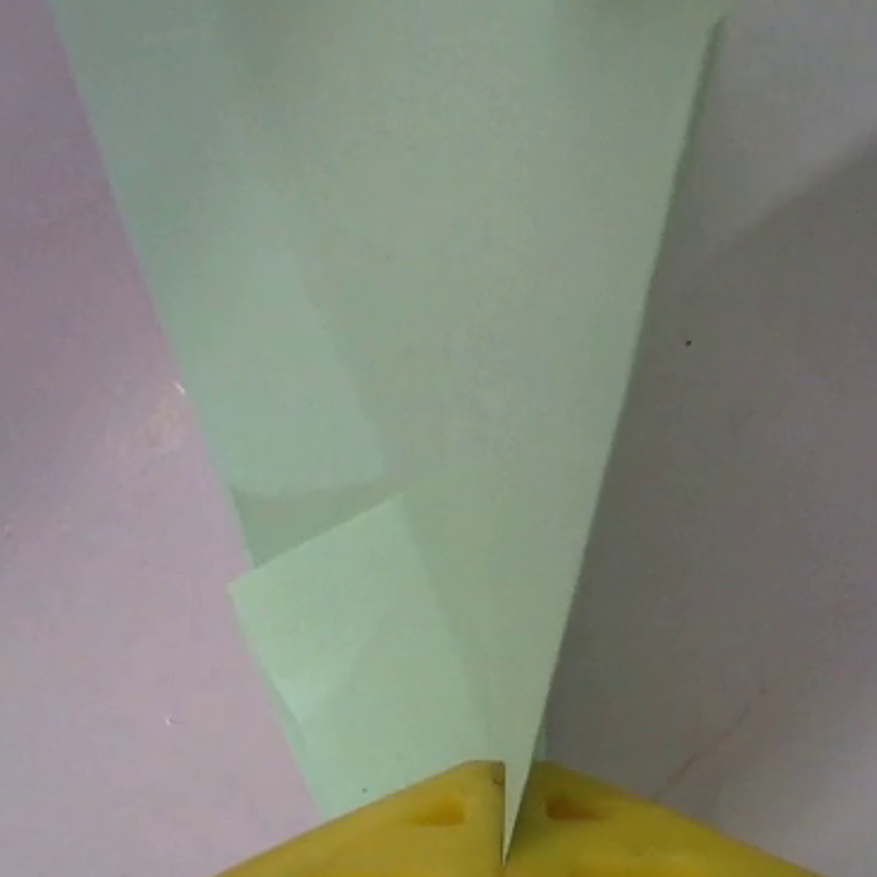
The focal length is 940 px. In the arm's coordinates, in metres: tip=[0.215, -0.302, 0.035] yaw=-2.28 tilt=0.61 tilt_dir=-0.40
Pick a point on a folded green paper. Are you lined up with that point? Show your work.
Folded green paper: pixel (446, 299)
Where the gripper would land if lowered vertically: (542, 772)
Error right in the image ≈ -0.010 m
Error up in the image ≈ 0.058 m
Image right, in the arm's axes = (cos(yaw), sin(yaw)) = (cos(-2.28), sin(-2.28)) = (-0.651, -0.759)
Image up, in the arm's axes = (-sin(yaw), cos(yaw)) = (0.759, -0.651)
Move = error right × image right + error up × image up = -0.010 × (-0.651, -0.759) + 0.058 × (0.759, -0.651) = (0.051, -0.030) m
New position = tip + move = (0.215, -0.302) + (0.051, -0.030) = (0.266, -0.332) m
Length of the move = √(0.051² + (-0.030)²) = 0.059 m
Lined up (within 0.02 m)? 0.059 ≥ 0.02, so no
